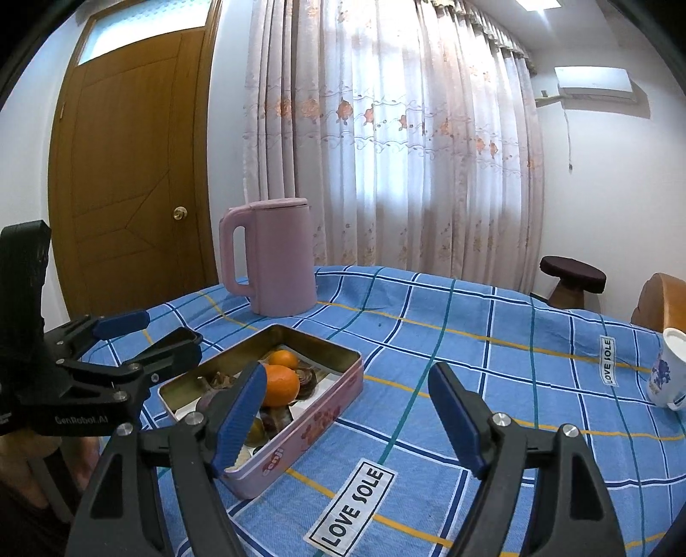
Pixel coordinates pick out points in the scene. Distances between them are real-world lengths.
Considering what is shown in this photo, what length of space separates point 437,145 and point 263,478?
1557 millimetres

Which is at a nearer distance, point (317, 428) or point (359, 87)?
point (317, 428)

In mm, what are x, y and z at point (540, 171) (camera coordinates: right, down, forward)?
(1723, -1101, 1670)

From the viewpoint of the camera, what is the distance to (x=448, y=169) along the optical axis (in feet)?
4.181

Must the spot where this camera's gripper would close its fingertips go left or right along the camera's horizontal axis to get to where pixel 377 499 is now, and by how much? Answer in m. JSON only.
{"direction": "right", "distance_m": 0.025}

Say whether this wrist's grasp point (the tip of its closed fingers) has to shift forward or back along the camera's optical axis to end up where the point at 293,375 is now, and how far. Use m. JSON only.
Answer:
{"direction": "forward", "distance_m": 0.106}

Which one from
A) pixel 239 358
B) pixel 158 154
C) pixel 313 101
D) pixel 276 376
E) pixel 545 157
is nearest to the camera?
pixel 276 376

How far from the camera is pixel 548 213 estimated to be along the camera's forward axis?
1813 mm

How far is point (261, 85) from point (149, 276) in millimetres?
916

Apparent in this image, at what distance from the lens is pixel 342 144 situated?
1021 millimetres

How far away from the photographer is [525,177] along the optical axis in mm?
1616

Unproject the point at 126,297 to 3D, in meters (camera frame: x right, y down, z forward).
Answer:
(-0.922, 0.010, 0.820)

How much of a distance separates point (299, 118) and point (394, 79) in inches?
23.06

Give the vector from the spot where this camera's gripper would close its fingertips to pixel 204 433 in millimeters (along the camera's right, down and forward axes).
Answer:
(-47, 8, -61)

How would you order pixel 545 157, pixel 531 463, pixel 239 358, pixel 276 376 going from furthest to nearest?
pixel 545 157
pixel 239 358
pixel 276 376
pixel 531 463

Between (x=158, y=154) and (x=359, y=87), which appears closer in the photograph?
(x=158, y=154)

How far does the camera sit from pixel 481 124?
1302mm

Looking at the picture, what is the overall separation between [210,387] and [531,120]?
8.826 ft

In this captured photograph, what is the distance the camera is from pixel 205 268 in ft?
3.438

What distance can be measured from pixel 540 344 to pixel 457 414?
1.212ft

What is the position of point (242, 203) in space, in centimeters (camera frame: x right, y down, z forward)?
(-40.1, -35.6, 92.8)

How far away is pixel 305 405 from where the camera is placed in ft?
0.900

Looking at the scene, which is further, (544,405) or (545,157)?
(545,157)

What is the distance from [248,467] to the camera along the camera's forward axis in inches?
6.17

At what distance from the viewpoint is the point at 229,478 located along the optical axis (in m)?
0.148

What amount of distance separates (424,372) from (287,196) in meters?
0.905

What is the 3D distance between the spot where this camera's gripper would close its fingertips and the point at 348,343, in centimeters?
26.4
